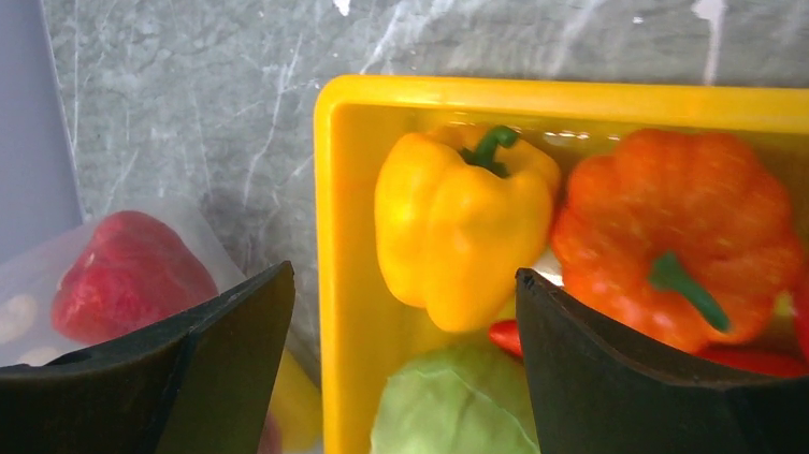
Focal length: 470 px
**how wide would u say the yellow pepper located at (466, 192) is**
I'd say 70 millimetres.

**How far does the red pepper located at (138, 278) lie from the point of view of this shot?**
Somewhere near 258 millimetres.

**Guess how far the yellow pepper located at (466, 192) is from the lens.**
Its depth is about 169 millimetres.

